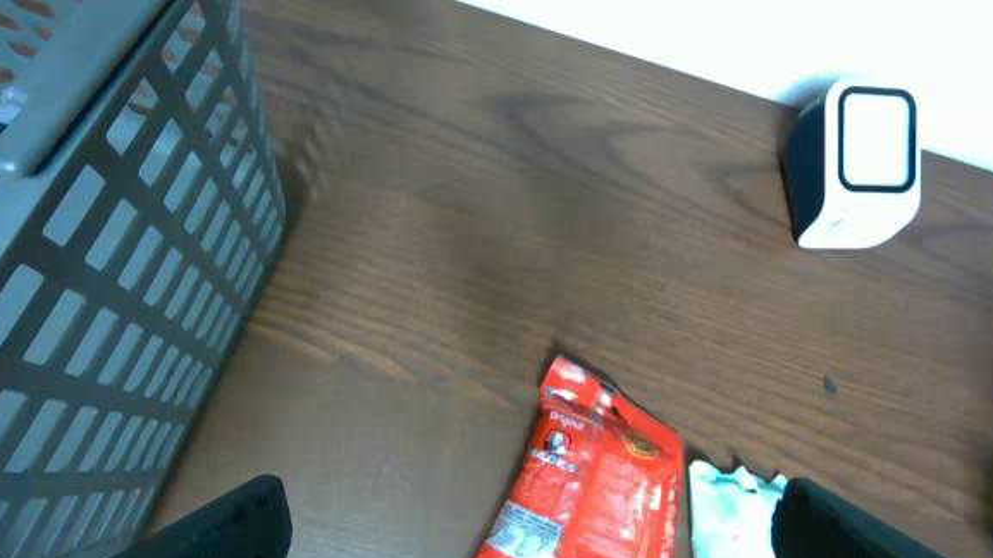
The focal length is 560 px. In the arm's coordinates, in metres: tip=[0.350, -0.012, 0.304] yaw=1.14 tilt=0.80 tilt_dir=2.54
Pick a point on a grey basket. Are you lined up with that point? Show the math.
Grey basket: pixel (131, 207)
Spot straight below the gripper: (443, 503)
Gap right in the picture ≈ -0.131 m
Gap up in the picture ≈ 0.103 m
Picture right, in the arm's axes = (cos(yaw), sin(yaw)) = (cos(1.14), sin(1.14)) = (0.418, 0.909)
Picture up, in the arm's axes = (-sin(yaw), cos(yaw)) = (-0.909, 0.418)
Move = gap right × picture right + gap up × picture up = -0.131 × (0.418, 0.909) + 0.103 × (-0.909, 0.418) = (-0.148, -0.076) m
Target = tip + move = (0.350, -0.012) + (-0.148, -0.076) = (0.202, -0.088) m
Distance to move = √((-0.148)² + (-0.076)²) = 0.166 m
Lined up (within 0.02 m)? 0.166 ≥ 0.02, so no
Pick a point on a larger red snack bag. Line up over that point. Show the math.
Larger red snack bag: pixel (575, 557)
Spot straight below the gripper: (443, 503)
Gap right in the picture ≈ 0.086 m
Gap up in the picture ≈ -0.033 m
Picture right, in the arm's axes = (cos(yaw), sin(yaw)) = (cos(1.14), sin(1.14)) = (0.418, 0.909)
Picture up, in the arm's axes = (-sin(yaw), cos(yaw)) = (-0.909, 0.418)
Move = gap right × picture right + gap up × picture up = 0.086 × (0.418, 0.909) + (-0.033) × (-0.909, 0.418) = (0.066, 0.064) m
Target = tip + move = (0.350, -0.012) + (0.066, 0.064) = (0.416, 0.052) m
Distance to move = √(0.066² + 0.064²) = 0.092 m
Already lined up (within 0.02 m)? 0.092 ≥ 0.02, so no
